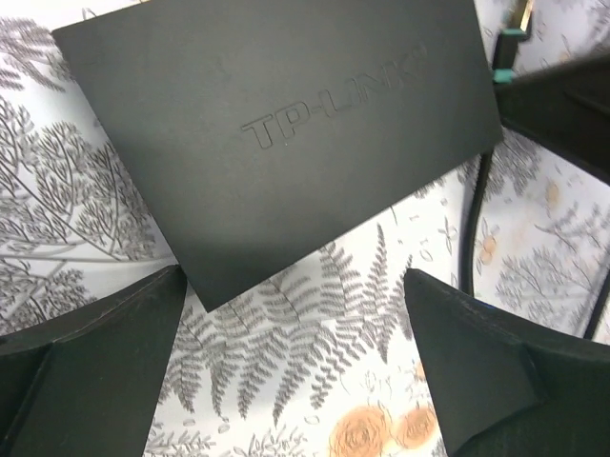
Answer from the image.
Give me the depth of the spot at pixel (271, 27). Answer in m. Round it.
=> roughly 0.13 m
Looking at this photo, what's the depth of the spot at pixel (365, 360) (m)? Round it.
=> roughly 0.20 m
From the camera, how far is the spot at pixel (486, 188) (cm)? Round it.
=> roughly 21 cm
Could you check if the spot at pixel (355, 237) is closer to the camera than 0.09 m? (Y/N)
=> N
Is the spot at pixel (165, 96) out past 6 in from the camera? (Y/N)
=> N
